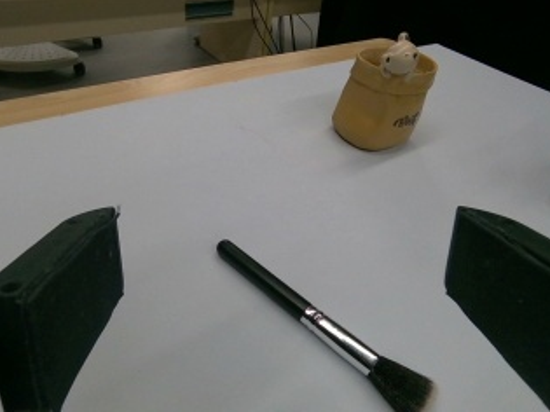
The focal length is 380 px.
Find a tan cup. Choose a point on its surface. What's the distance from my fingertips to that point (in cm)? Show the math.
Where the fingertips would meet: at (277, 227), depth ~ 11.4 cm
Tan cup: at (381, 102), depth ~ 33.6 cm
Forward = object depth - fingertip depth = 33.6 - 11.4 = 22.2 cm
Right of the fingertips ~ 11.1 cm
Down from the fingertips ~ -9.6 cm
Distance = sqrt(forward**2 + right**2 + down**2) = sqrt(22.2**2 + 11.1**2 + (-9.6)**2) = 26.6 cm
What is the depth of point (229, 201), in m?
0.298
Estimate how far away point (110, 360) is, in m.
0.197
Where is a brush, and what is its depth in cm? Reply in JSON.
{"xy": [405, 388], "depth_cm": 18.7}
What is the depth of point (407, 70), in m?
0.311
